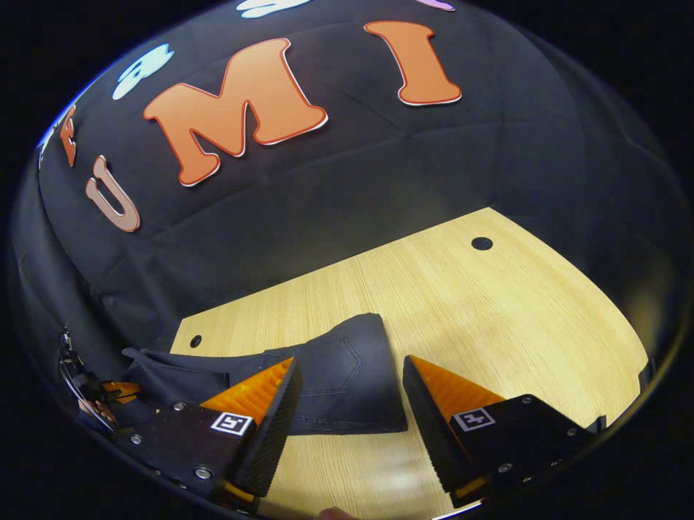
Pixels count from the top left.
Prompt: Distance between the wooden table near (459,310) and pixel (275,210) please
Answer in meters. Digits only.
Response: 0.464

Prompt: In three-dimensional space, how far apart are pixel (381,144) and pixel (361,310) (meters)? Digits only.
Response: 0.407

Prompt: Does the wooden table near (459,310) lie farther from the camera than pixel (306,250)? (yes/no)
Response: no

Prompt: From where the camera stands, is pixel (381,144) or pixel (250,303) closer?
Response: pixel (381,144)

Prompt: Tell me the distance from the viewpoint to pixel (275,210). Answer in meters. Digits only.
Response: 0.516

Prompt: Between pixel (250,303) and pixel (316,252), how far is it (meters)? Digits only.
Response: 0.274

